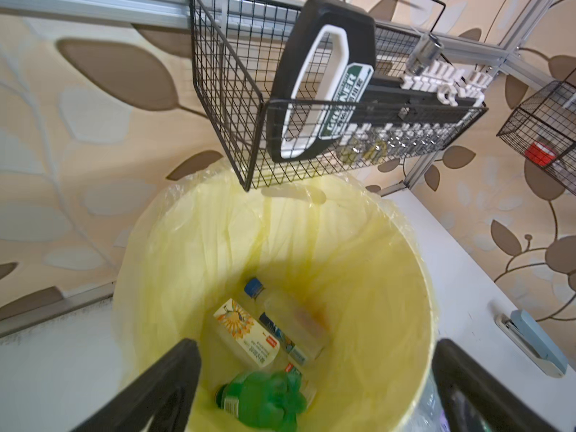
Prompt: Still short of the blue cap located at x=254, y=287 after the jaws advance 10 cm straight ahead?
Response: yes

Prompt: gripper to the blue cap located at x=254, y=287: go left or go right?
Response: left

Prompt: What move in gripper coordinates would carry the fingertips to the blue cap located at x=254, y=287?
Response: left: 11.3 cm, down: 22.6 cm, forward: 29.0 cm

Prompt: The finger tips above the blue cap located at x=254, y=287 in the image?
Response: no

